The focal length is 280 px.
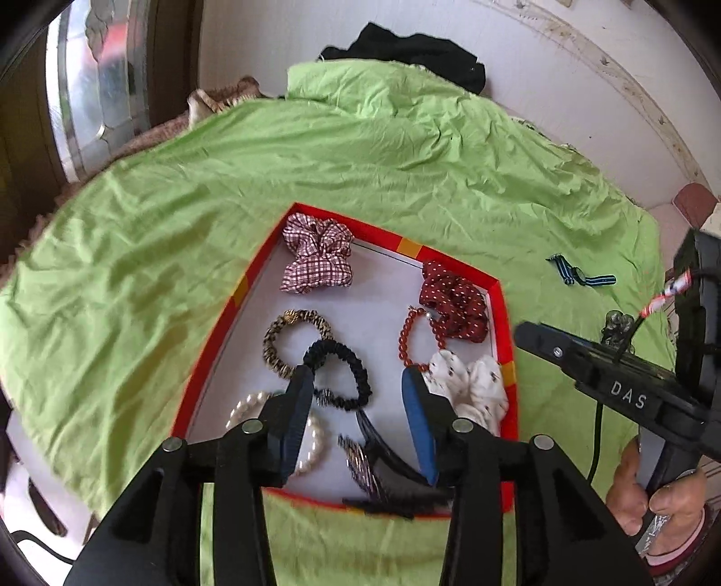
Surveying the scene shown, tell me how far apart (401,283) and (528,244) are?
1.030ft

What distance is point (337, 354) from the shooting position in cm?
21.8

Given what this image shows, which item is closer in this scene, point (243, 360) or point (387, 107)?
point (243, 360)

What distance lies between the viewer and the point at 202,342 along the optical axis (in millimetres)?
201

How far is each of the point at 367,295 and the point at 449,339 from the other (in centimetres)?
9.3

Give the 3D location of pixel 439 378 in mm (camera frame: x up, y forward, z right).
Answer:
(-58, 198, 61)

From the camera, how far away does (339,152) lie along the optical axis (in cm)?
41.1

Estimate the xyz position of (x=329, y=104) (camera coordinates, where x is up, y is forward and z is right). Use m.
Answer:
(0.426, 0.488, -0.063)

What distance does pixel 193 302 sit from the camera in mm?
218

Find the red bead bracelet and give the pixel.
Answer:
[408,336]

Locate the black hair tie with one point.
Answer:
(340, 377)

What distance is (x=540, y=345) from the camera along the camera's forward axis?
0.14m

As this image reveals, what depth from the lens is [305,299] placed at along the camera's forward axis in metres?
0.25

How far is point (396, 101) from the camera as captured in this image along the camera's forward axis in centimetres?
46.1

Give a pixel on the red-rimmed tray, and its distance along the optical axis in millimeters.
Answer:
[505, 325], 276 millimeters

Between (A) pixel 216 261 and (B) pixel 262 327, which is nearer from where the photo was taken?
(B) pixel 262 327

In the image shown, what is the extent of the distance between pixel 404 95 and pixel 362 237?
40.2 centimetres

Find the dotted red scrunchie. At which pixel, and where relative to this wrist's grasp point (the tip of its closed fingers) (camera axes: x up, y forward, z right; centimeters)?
(455,302), offset (3.3, 13.8, 9.8)

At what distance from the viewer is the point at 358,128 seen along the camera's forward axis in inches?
16.46

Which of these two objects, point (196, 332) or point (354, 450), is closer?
point (354, 450)

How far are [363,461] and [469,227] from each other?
37.2cm
